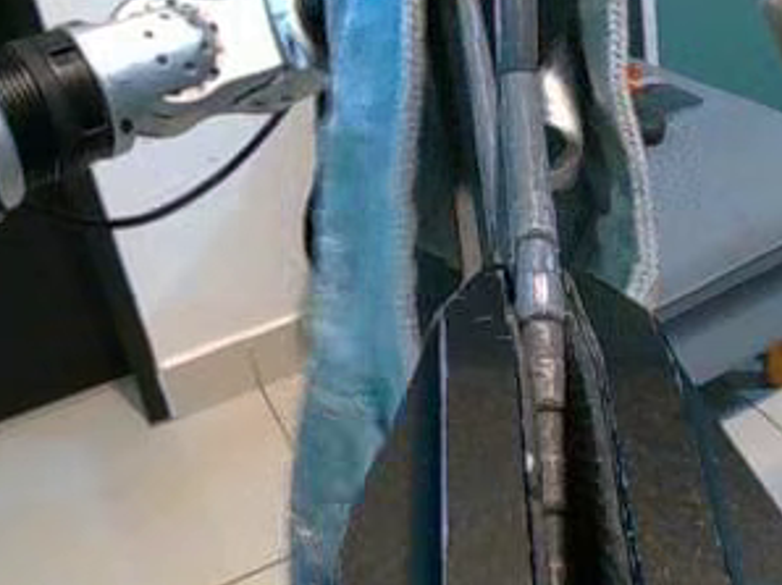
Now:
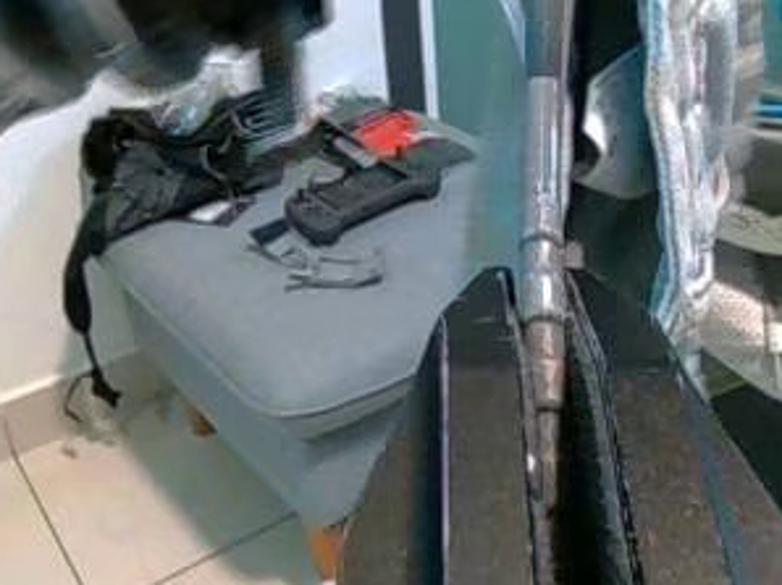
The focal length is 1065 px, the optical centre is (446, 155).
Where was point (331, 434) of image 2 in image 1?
hidden
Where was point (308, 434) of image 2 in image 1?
hidden
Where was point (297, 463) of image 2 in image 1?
hidden
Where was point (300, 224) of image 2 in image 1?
hidden
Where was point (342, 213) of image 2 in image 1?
hidden
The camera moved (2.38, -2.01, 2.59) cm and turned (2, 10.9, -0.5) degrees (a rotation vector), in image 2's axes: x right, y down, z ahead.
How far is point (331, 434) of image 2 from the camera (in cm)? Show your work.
Match in image 1: hidden, so can't triangulate
Estimated depth ≈ 99.9 cm
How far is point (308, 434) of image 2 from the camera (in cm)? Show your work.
Match in image 1: hidden, so can't triangulate
Estimated depth ≈ 98.2 cm
